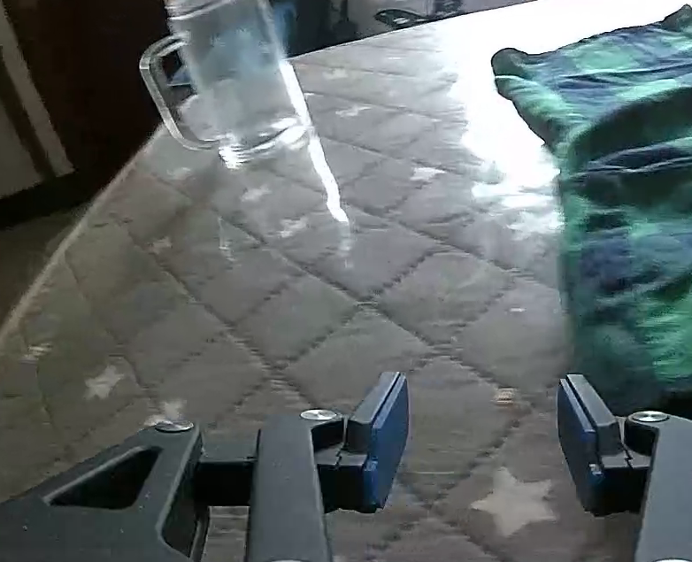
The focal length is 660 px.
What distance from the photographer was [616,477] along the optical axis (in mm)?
95

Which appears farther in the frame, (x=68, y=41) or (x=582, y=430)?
(x=68, y=41)

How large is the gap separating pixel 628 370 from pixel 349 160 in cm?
30.2

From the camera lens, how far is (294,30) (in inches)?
72.34

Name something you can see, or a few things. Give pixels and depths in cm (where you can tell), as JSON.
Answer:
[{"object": "clear glass mug", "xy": [234, 77]}, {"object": "quilted table", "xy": [301, 281], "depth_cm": 35.7}]

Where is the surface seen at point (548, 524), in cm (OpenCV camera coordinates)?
(6.1, 7.8, 19.2)

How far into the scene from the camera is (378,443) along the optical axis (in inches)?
4.43

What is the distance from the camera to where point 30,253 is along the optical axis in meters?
2.515

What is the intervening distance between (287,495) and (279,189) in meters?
0.387

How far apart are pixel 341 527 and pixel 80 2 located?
2.803 metres

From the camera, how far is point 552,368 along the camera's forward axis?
24.4 cm

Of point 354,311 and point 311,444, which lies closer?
point 311,444

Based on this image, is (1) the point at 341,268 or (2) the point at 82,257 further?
(2) the point at 82,257

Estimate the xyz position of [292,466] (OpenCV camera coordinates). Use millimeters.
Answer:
(-8, 27, 94)

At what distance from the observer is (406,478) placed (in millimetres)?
229

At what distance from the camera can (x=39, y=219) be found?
9.195ft

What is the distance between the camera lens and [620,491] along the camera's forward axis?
0.313ft

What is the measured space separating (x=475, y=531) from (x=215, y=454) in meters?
0.129
